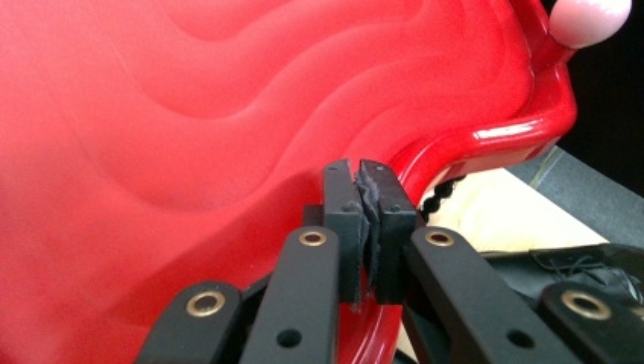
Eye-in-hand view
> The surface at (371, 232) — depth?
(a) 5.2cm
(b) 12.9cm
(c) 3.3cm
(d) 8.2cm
(d) 8.2cm
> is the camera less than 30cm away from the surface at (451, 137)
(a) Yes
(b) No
(a) Yes
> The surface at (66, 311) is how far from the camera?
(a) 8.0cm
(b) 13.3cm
(a) 8.0cm
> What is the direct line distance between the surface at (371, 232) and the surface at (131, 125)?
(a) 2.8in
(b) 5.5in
(a) 2.8in
